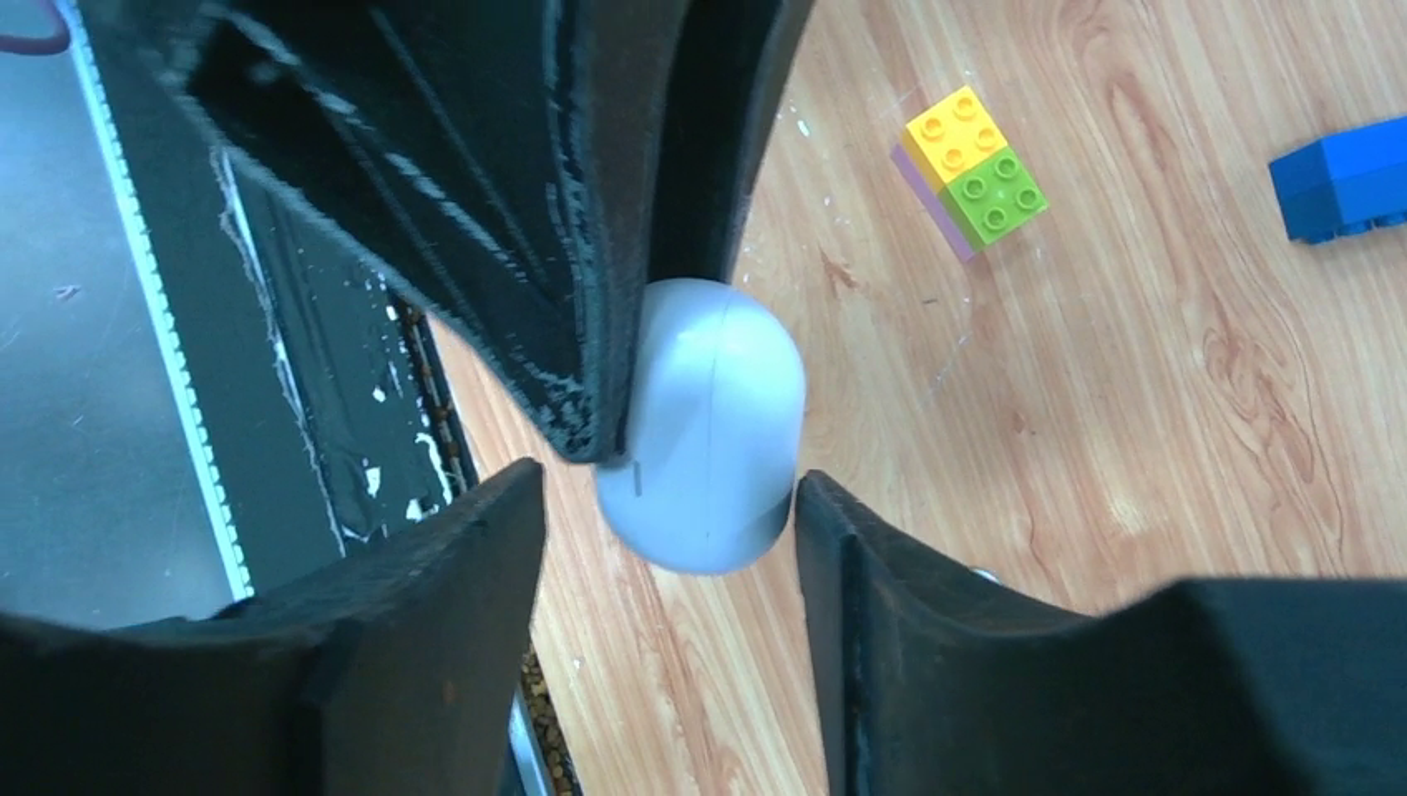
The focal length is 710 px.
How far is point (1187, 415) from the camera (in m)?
0.33
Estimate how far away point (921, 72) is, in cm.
34.5
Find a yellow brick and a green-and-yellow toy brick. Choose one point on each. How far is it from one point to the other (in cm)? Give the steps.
Yellow brick: at (954, 136), depth ≈ 30.5 cm
Green-and-yellow toy brick: at (994, 198), depth ≈ 30.4 cm
Gap across the image ≈ 3.2 cm
Depth gap = 30.5 - 30.4 = 0.1 cm
Distance = √(gap across the image² + depth gap²) = √(3.2² + 0.1²) = 3.2 cm
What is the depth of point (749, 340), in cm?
11.3
